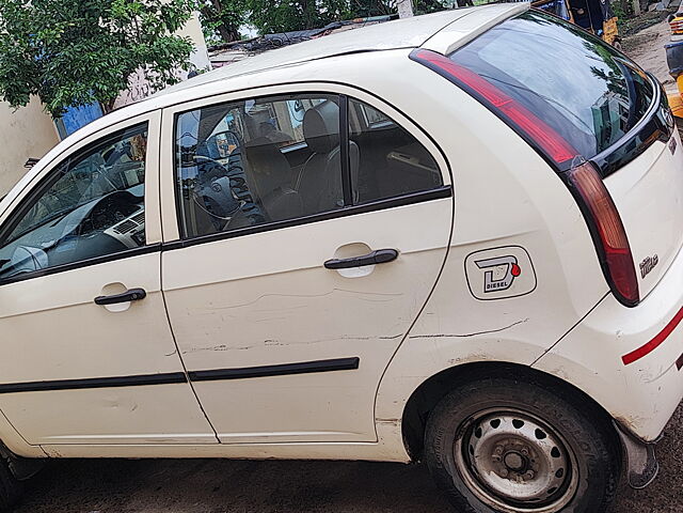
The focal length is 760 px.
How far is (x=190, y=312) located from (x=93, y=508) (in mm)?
1448

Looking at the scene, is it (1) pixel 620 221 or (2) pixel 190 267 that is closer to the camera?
(1) pixel 620 221

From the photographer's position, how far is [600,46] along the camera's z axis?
3.16 meters

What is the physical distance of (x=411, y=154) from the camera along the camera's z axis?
8.15 ft

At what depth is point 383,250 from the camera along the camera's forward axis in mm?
2471

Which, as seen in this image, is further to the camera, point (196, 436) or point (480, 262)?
point (196, 436)

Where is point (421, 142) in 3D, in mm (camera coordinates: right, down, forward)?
(256, -365, 2457)

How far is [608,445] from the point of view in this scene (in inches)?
97.0

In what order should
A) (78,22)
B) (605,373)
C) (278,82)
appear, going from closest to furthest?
(605,373), (278,82), (78,22)

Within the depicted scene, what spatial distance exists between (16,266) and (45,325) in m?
0.33

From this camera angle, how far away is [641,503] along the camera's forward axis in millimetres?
2803

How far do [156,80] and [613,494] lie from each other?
24.3 feet

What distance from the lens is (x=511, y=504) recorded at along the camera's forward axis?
267 centimetres

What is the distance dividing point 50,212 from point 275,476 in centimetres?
156

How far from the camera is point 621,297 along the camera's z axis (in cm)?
229

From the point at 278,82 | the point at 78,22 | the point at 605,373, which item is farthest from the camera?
the point at 78,22

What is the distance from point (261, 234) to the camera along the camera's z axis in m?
2.69

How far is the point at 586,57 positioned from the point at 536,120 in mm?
726

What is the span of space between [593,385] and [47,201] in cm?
231

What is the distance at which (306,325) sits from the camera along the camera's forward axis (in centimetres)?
267

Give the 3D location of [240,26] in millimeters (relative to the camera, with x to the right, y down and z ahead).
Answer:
(-3609, -8230, 27359)

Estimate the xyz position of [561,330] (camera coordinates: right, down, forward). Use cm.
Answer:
(67, 22, 231)

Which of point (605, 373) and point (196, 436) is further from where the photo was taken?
point (196, 436)
